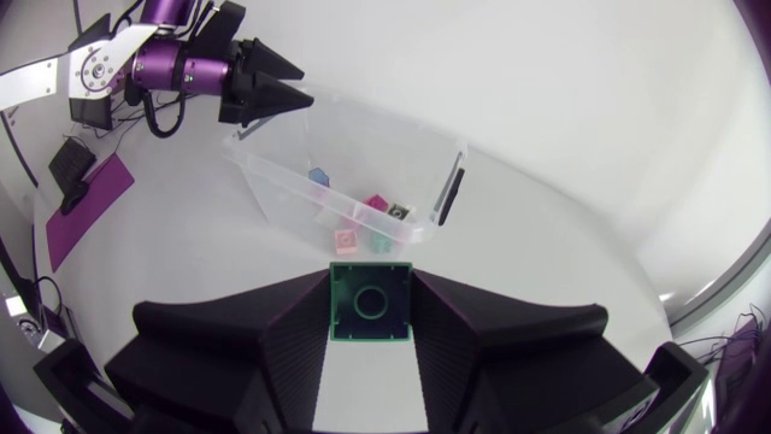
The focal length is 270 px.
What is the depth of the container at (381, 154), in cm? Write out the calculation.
Actual size ~ 22.0 cm
Opposite edges: (313, 243), (361, 103)
Apparent size = sqrt((361 - 313)**2 + (243 - 103)**2) = 148 px
Depth = focal length * actual size / apparent size = 270 * 22.0 / 148 = 40.1 cm
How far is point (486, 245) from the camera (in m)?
0.449
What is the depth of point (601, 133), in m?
0.432
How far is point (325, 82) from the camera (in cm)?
76.2
